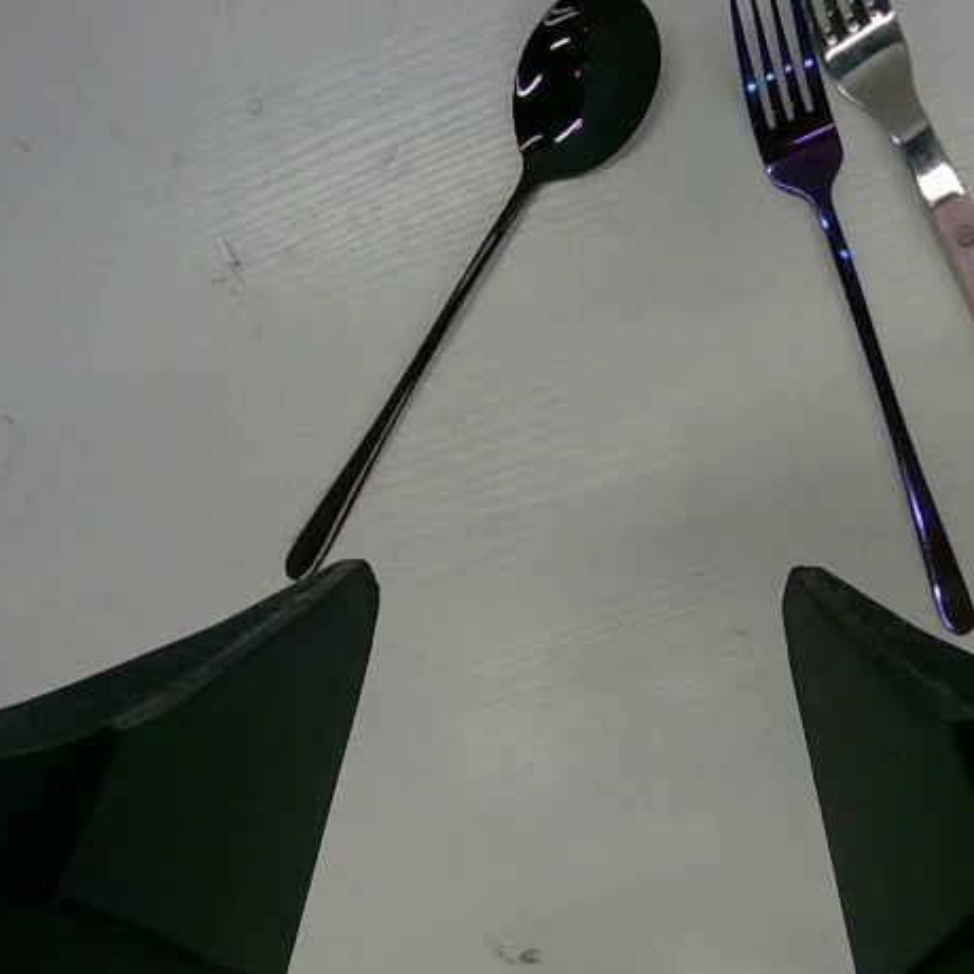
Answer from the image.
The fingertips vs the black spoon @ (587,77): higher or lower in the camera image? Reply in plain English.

In the camera image, the fingertips appear lower than the black spoon @ (587,77).

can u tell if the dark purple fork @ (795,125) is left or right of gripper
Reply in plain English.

For alignment with the dark purple fork @ (795,125), the direction of travel is right.

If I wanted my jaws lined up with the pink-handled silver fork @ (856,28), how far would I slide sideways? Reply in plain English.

The left-right offset of the pink-handled silver fork @ (856,28) with respect to the end effector is 0.076 m right.

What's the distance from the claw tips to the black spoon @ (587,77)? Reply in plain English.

The black spoon @ (587,77) lies roughly 0.153 m from the fingertips.

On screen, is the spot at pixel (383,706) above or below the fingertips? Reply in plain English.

In the image, the spot at pixel (383,706) is below the fingertips.

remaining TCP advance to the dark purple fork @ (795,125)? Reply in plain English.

In the pointing direction, the distance still to close between the jaws and the dark purple fork @ (795,125) is 0.155 m.

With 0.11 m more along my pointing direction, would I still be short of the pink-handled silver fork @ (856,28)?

Yes

